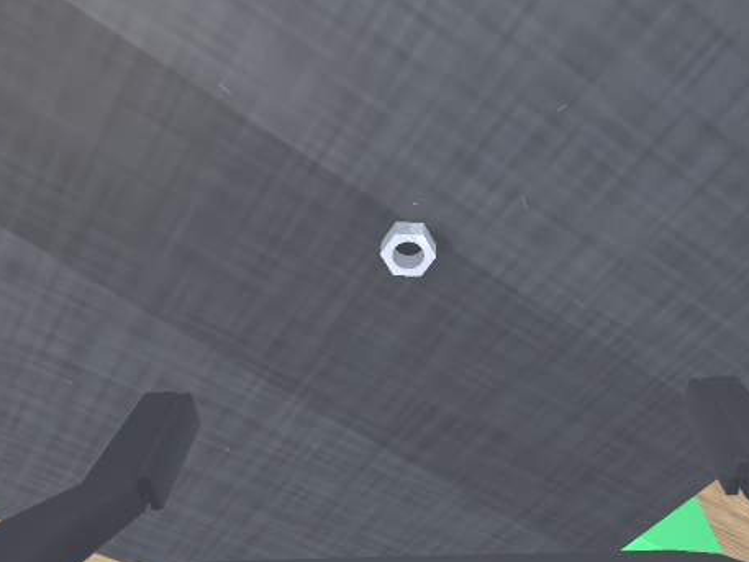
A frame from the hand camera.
Prompt: After a 2 inches push forward along its pointing axis, is the end effector still shy of the nut seen at (x=408, y=261)?
Response: Yes.

Prompt: lateral delta fingertips to the nut seen at (x=408, y=261)
Give it in inches.
Response: Left 0.4 inches.

Prompt: How far off is the spot at pixel (x=344, y=102) from whoever took this picture, in inches?
Response: 8.1 inches.

Prompt: aligned with the spot at pixel (x=344, y=102) within 0.9 inches?
Response: No.

Prompt: how much sideways and how much vertical for the gripper to target the spot at pixel (x=554, y=541)
Give it in inches.
Response: Right 2.8 inches; down 8.7 inches.

